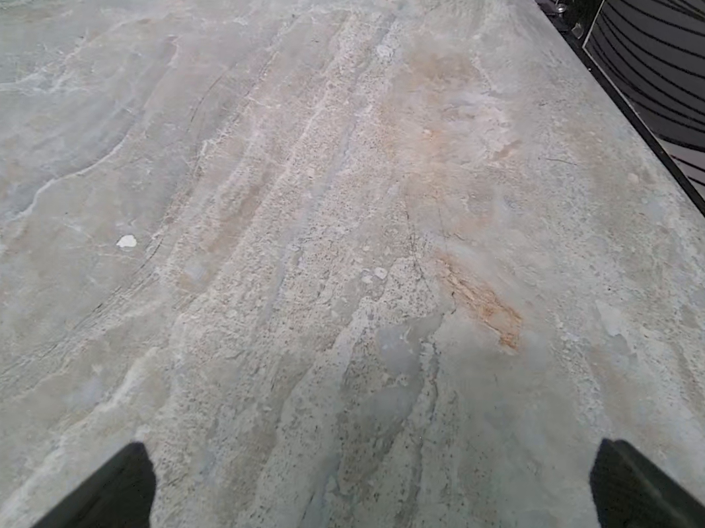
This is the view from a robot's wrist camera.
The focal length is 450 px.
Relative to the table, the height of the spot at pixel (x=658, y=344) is 0.00 meters.
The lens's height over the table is 0.18 meters.
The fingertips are 0.08 meters off the table.
